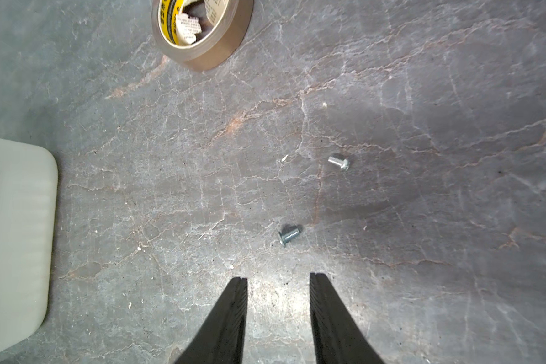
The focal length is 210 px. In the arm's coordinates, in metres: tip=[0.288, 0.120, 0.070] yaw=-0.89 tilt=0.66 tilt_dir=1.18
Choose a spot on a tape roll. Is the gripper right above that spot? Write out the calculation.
Tape roll: pixel (202, 55)
Where the gripper would land: (309, 256)
Error right in the image ≈ -0.088 m
Error up in the image ≈ 0.152 m
Image right, in the arm's axes = (cos(yaw), sin(yaw)) = (cos(-0.89), sin(-0.89)) = (0.629, -0.777)
Image up, in the arm's axes = (-sin(yaw), cos(yaw)) = (0.777, 0.629)
Move = error right · image right + error up · image up = -0.088 · (0.629, -0.777) + 0.152 · (0.777, 0.629) = (0.063, 0.164) m
Goal = tip + move = (0.288, 0.120) + (0.063, 0.164) = (0.351, 0.284) m
Distance to move = √(0.063² + 0.164²) = 0.176 m
Lined up (within 0.02 m)? 0.176 ≥ 0.02, so no
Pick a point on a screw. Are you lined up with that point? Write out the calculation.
Screw: pixel (286, 237)
Where the gripper would land: (309, 256)
Error right in the image ≈ -0.016 m
Error up in the image ≈ 0.012 m
Image right, in the arm's axes = (cos(yaw), sin(yaw)) = (cos(-0.89), sin(-0.89)) = (0.629, -0.777)
Image up, in the arm's axes = (-sin(yaw), cos(yaw)) = (0.777, 0.629)
Move = error right · image right + error up · image up = -0.016 · (0.629, -0.777) + 0.012 · (0.777, 0.629) = (-0.001, 0.020) m
Goal = tip + move = (0.288, 0.120) + (-0.001, 0.020) = (0.287, 0.140) m
Distance to move = √((-0.001)² + 0.020²) = 0.02002 m
Lined up (within 0.02 m)? 0.02002 ≥ 0.02, so no
